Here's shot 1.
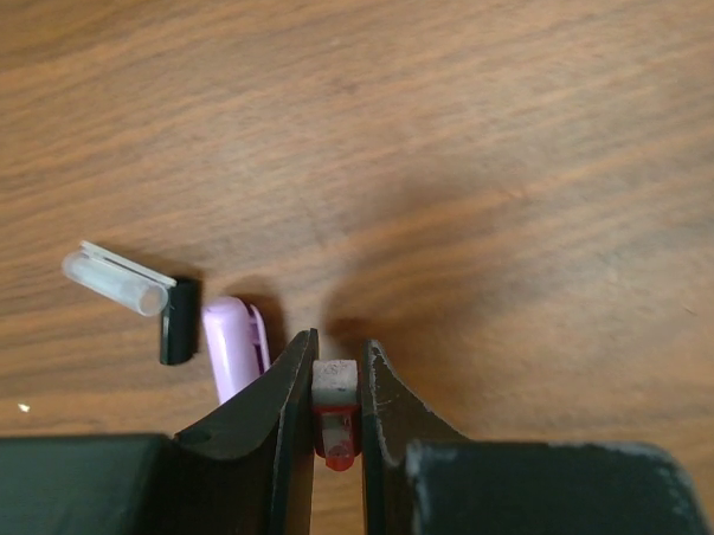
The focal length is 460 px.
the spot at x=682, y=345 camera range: 0.143 m
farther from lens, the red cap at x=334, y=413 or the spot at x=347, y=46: the spot at x=347, y=46
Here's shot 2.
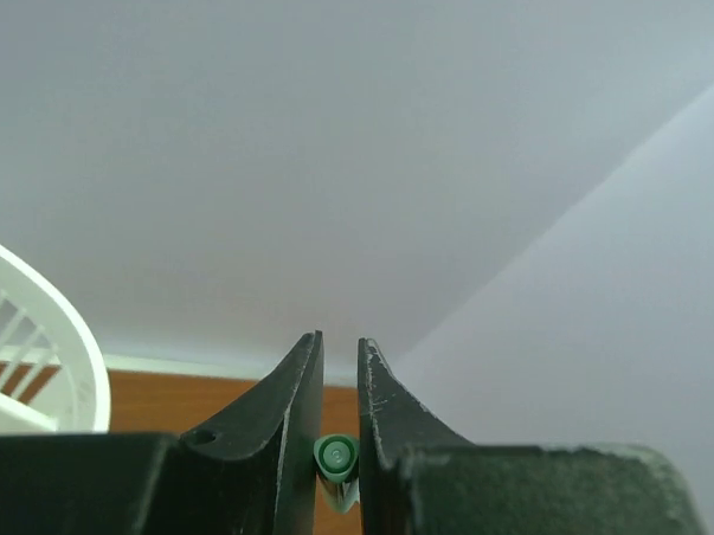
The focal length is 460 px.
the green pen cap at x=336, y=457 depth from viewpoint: 0.114 m
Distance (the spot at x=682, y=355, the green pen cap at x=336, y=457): 0.711 m
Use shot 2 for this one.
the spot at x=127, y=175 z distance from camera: 0.436 m
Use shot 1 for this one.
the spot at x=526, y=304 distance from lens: 0.149 m
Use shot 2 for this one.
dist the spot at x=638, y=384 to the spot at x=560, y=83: 0.448 m
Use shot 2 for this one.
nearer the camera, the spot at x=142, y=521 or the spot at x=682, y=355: the spot at x=142, y=521
